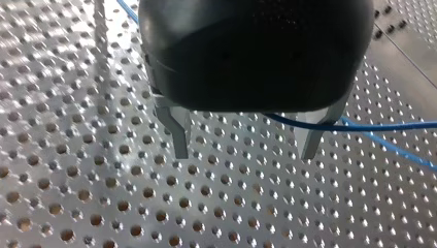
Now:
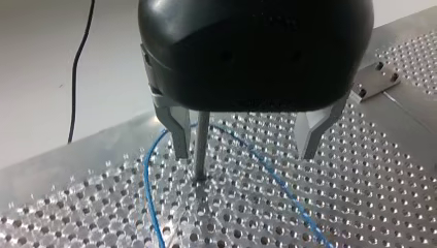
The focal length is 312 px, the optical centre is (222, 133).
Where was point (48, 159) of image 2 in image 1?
out of view
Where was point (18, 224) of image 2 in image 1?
out of view
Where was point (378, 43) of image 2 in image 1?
out of view
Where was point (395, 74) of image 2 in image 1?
out of view
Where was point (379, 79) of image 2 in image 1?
out of view
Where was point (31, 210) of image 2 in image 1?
out of view
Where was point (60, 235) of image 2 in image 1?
out of view
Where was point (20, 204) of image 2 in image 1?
out of view
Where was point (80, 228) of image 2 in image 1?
out of view
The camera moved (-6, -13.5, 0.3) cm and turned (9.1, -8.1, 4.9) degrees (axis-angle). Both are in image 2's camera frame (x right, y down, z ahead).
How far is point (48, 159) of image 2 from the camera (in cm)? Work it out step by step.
Same point in image 1: out of view, so can't triangulate
Depth by eye ≈ 35.4 cm
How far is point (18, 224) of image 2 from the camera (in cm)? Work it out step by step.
Same point in image 1: out of view, so can't triangulate
Depth by eye ≈ 30.7 cm
